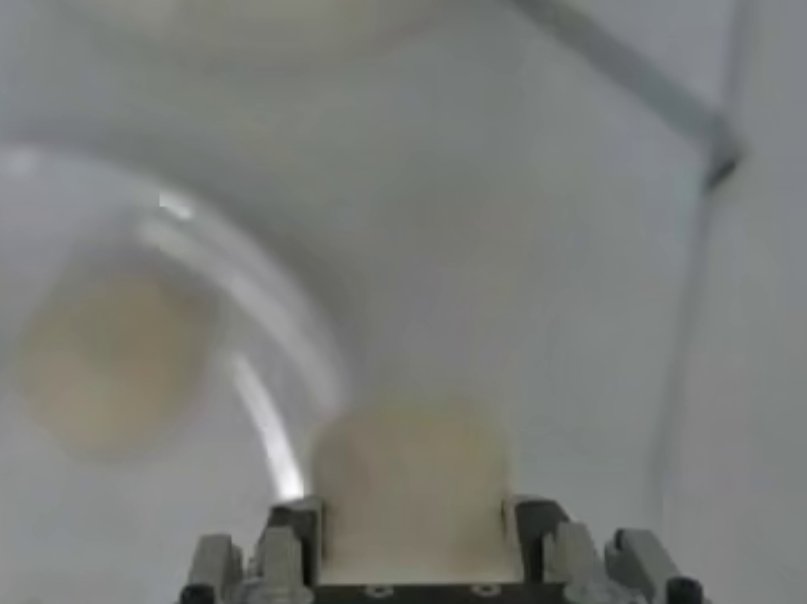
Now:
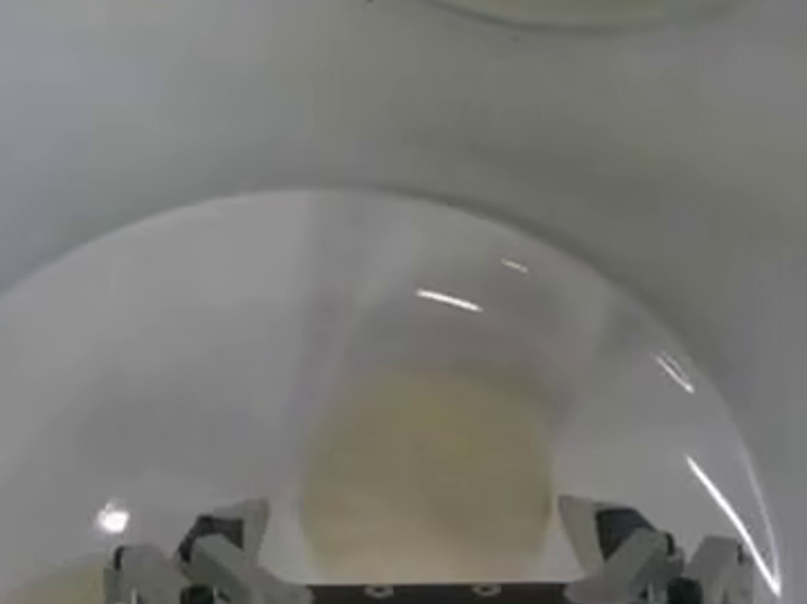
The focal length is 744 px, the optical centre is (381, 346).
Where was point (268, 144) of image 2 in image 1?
[7, 84]
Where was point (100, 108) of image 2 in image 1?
out of view
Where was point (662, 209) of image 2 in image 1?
[305, 154]
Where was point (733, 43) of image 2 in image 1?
[361, 44]
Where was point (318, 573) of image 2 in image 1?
[34, 397]
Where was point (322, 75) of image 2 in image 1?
[51, 38]
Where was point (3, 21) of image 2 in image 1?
out of view
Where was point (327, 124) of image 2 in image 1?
[53, 74]
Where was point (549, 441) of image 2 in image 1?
[214, 308]
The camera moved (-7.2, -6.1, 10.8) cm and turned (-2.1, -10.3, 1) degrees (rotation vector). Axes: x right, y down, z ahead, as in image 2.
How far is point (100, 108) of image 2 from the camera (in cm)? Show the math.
Same point in image 1: out of view, so can't triangulate
Depth by eye ≈ 23.3 cm
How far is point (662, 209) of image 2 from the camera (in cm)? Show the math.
Same point in image 1: (305, 154)
Lens distortion: small
Corrected for the turn = (305, 154) rotated by (2.1, 10.3, -1) degrees = (435, 125)
Disparity in x = 435 - 662 = -227 px
Pixels from centre = 435 - 381 = 54 px
Depth = (focal length × move right - pixels from centre × move ahead) / disparity = (744 × (-7.2) - 54 × 10.8) / (-227) = (-5356.8 - 583.2) / (-227) = -5940 / (-227) = 26.2 cm
